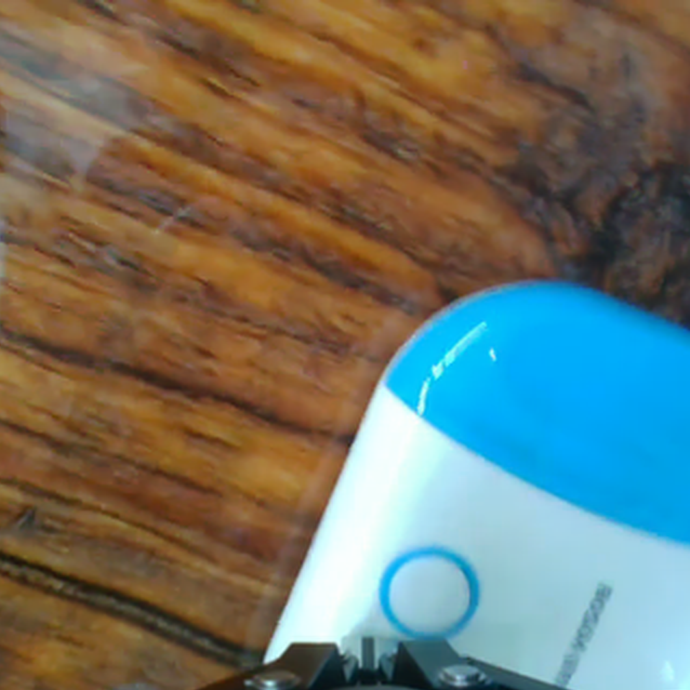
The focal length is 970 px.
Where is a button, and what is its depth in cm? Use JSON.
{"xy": [431, 576], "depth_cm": 25.2}
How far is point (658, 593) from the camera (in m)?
0.264
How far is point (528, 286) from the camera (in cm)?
25.3
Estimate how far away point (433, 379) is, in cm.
24.6
